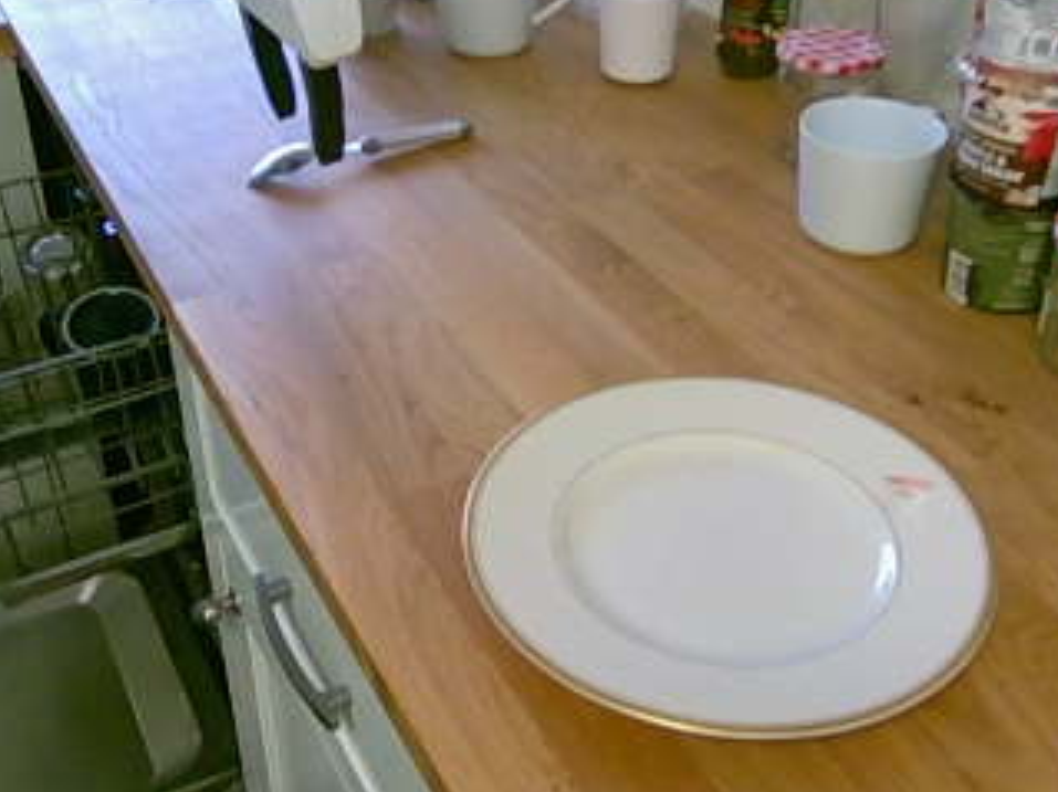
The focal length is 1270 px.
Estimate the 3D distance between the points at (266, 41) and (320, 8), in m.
0.157
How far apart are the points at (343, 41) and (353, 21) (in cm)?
1.4
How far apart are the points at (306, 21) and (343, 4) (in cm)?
2.6
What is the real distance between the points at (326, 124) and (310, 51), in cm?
9.1
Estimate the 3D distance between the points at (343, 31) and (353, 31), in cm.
0.7
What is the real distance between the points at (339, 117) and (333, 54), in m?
0.085
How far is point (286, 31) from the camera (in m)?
0.822
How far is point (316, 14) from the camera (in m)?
0.783
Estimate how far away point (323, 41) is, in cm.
79.2
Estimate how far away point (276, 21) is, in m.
0.833
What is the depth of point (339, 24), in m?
0.793
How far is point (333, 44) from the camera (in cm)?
79.7
